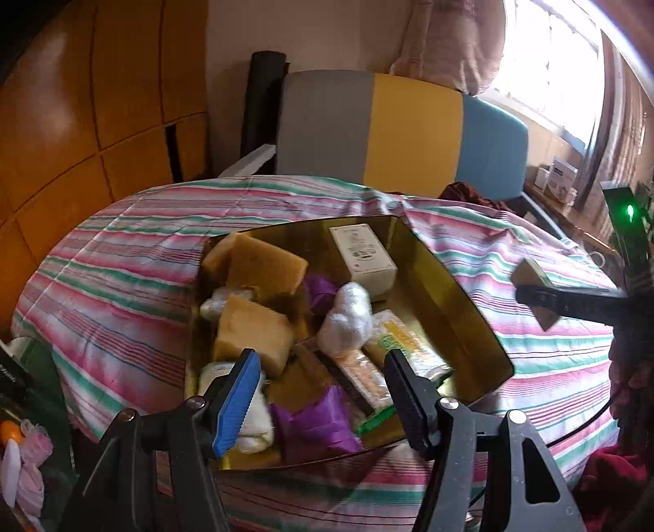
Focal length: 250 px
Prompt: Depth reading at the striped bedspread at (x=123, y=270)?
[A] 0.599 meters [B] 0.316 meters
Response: [B]

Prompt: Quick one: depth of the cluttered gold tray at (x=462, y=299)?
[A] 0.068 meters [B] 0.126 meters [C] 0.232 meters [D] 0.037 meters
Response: [C]

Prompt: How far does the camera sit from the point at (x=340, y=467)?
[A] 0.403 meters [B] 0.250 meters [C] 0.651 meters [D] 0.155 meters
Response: [D]

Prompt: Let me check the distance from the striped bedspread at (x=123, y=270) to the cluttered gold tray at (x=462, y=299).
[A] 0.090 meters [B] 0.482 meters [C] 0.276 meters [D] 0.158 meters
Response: [B]

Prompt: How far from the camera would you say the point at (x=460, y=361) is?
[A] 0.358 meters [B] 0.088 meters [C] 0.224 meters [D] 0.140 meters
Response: [C]

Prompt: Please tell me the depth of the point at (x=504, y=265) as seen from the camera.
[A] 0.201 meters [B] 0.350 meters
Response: [B]

